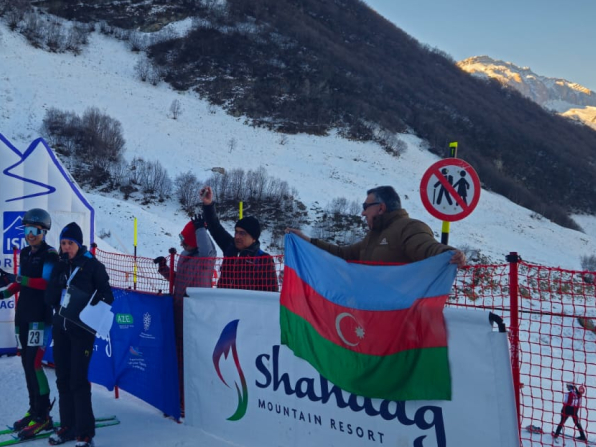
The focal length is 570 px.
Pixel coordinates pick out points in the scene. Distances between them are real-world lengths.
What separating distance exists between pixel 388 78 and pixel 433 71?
40.6 feet

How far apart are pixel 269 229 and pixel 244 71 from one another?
28088 mm

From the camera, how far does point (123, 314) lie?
6150 mm

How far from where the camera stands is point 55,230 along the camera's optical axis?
8.62 meters

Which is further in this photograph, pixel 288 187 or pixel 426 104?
pixel 426 104

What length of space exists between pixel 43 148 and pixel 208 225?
386cm

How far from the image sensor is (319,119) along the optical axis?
169 ft

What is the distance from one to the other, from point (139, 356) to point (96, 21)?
6185 centimetres

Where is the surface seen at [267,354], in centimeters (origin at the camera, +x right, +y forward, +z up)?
(-26, 477, -110)

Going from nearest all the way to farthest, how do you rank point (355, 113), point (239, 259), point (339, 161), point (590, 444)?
point (239, 259)
point (590, 444)
point (339, 161)
point (355, 113)

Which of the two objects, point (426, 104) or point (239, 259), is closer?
point (239, 259)

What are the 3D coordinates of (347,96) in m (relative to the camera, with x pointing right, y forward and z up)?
(4.64, 56.71, 12.39)

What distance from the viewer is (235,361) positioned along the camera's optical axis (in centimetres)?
504

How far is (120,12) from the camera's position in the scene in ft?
203

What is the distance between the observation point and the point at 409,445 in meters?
3.77

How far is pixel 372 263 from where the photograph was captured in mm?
4047

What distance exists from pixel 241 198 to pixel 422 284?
31163 millimetres

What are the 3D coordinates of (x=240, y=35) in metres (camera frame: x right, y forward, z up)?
(-6.38, 61.96, 20.62)

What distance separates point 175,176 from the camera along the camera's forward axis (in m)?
35.4

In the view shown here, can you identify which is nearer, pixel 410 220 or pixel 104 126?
pixel 410 220

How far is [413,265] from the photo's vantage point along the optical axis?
3.73 meters

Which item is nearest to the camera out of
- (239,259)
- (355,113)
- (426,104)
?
(239,259)

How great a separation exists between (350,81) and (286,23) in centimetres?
1344
